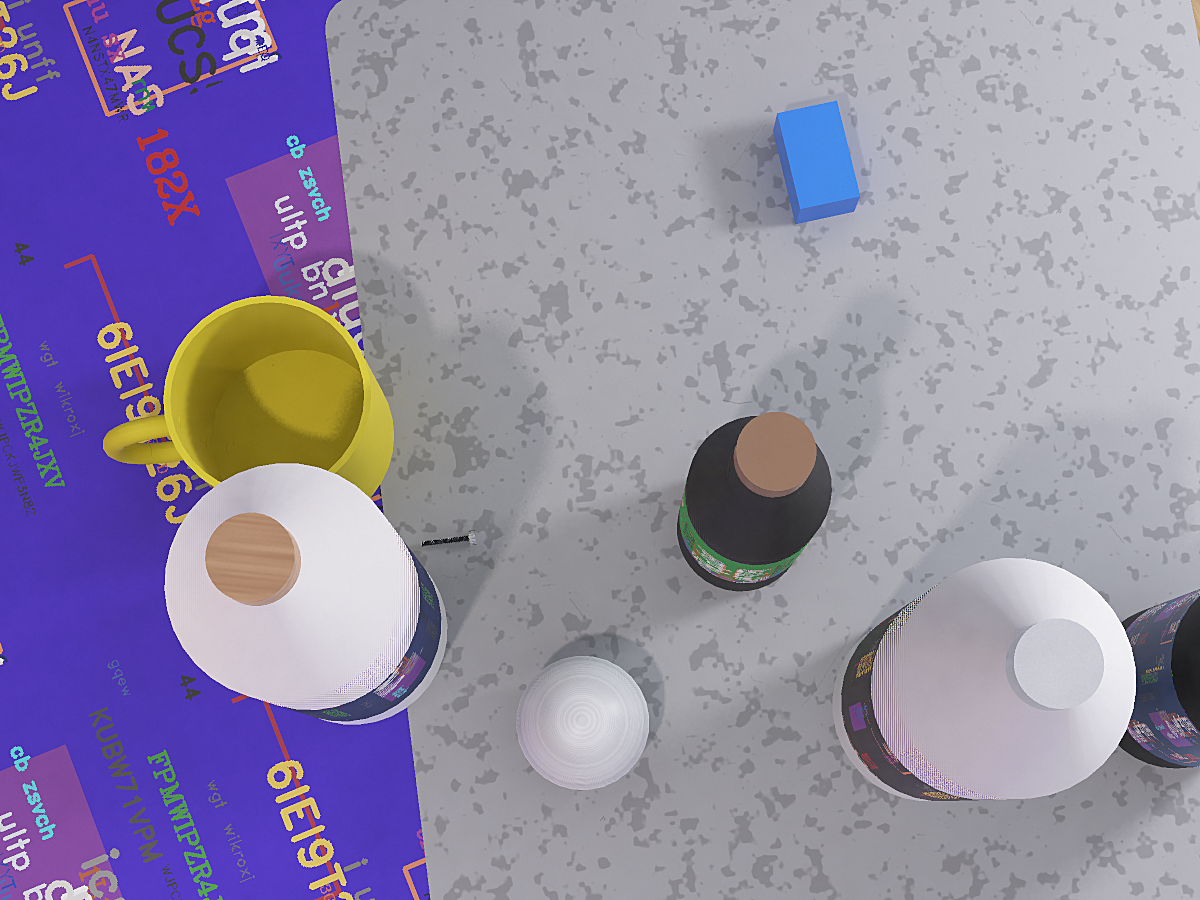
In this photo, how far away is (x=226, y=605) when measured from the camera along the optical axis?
2.530 feet

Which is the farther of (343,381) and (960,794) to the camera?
(343,381)

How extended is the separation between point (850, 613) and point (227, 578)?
0.394 meters

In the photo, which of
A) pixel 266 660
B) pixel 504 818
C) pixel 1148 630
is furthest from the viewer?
pixel 504 818

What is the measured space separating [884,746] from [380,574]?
0.227 metres

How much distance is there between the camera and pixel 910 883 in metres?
1.031

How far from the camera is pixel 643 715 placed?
3.283 ft

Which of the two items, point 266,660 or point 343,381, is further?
point 343,381

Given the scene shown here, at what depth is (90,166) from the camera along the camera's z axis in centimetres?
108.7

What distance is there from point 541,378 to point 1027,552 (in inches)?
9.68

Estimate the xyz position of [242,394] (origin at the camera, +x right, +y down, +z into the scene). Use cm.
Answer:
(-17.1, -2.7, 106.4)

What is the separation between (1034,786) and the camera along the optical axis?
80.0cm

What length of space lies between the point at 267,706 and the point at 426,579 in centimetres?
13.4

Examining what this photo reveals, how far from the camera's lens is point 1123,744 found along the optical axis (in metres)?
1.030

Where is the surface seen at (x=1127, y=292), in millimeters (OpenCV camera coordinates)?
(255, -76, 1075)

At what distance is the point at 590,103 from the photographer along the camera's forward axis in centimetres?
109.1

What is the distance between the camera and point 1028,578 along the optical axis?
802 mm
